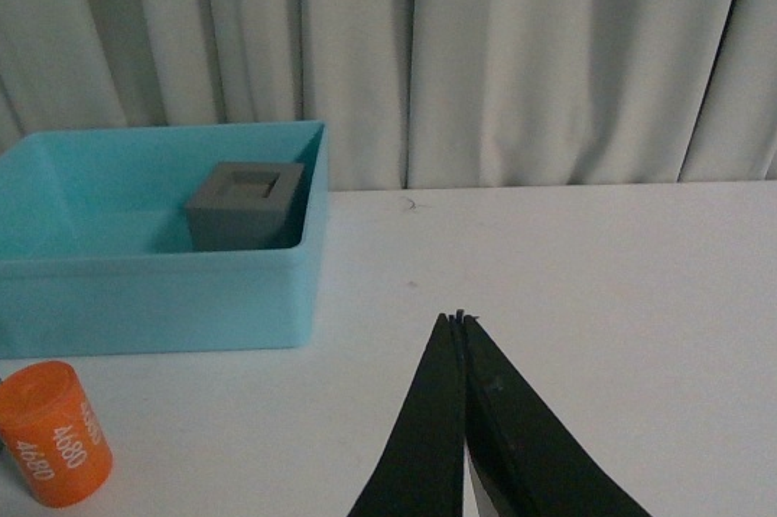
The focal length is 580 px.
What's the overall length of the cylinder seen at 51,435, in centimetres? Say it as you would aloud. nine centimetres
